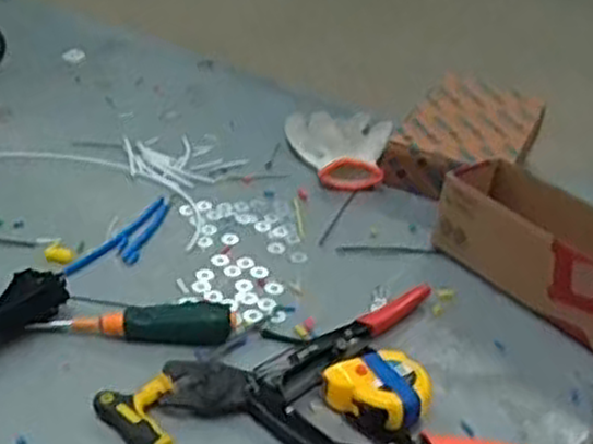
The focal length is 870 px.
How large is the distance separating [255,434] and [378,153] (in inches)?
17.53

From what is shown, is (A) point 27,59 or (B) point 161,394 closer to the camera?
(B) point 161,394

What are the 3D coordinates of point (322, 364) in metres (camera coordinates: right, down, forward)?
(0.022, 0.119, 0.720)

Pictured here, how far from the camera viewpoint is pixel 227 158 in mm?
1025

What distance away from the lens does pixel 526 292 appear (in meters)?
0.84

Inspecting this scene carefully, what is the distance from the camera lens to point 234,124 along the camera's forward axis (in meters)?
1.11

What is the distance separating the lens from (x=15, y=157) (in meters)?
0.98

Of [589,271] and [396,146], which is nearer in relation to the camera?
[589,271]

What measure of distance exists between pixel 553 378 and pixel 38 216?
1.723 feet

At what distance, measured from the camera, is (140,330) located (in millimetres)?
735

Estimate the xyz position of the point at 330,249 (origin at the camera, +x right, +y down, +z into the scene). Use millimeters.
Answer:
(35, 28, 897)

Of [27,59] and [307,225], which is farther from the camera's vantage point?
[27,59]

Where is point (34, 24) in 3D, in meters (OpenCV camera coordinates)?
(-0.396, -0.299, 1.322)

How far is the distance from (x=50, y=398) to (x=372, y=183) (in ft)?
1.50

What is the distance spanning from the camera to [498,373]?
753mm

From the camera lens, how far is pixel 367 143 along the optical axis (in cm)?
104.1

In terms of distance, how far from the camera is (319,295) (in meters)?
0.82

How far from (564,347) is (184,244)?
0.38 meters

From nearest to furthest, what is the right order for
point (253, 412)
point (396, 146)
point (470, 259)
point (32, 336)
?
point (253, 412)
point (32, 336)
point (470, 259)
point (396, 146)

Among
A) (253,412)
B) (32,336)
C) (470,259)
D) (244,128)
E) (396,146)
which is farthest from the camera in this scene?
(244,128)

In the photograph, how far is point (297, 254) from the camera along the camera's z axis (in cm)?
87.7

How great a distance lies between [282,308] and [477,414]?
0.20 m

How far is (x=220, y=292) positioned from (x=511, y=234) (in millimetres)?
282
